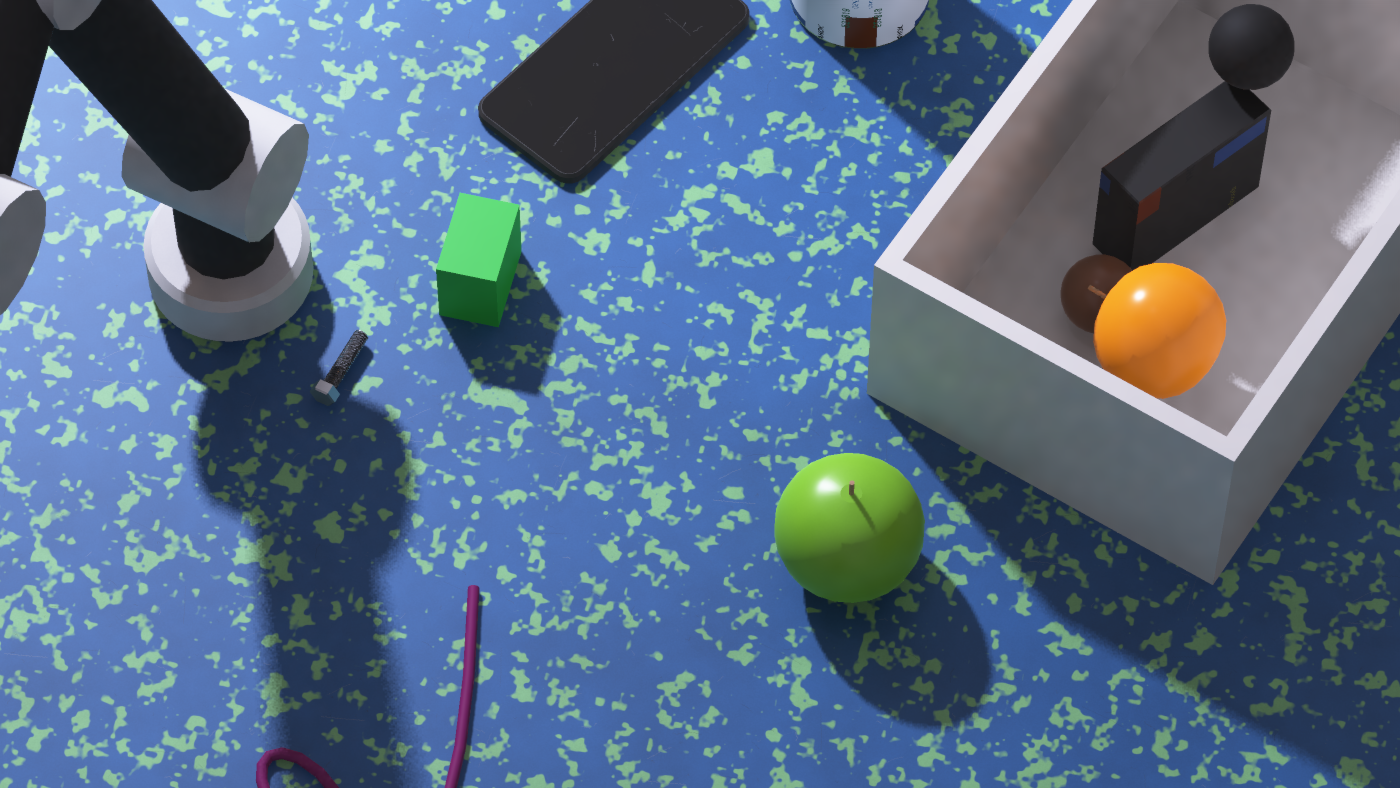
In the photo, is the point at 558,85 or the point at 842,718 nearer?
the point at 842,718

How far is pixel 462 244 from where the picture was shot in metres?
2.713

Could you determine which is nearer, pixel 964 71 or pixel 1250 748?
pixel 1250 748

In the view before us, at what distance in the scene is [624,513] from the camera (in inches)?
105.66

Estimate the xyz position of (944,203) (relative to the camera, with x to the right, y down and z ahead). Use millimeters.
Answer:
(118, -92, 2635)

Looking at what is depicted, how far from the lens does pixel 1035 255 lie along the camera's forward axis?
108.60 inches

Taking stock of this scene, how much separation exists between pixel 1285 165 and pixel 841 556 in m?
0.352

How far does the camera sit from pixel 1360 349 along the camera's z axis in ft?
8.859

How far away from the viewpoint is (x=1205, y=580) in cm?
266.5

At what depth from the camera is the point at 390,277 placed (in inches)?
108.42

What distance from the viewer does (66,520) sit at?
268.1 cm

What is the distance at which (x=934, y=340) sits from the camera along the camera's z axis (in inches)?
103.89

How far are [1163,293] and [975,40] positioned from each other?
23.7 cm

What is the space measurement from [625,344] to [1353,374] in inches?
14.34

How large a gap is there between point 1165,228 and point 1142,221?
30mm

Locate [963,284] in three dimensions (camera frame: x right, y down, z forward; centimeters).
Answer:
(13.3, -5.5, 274.1)
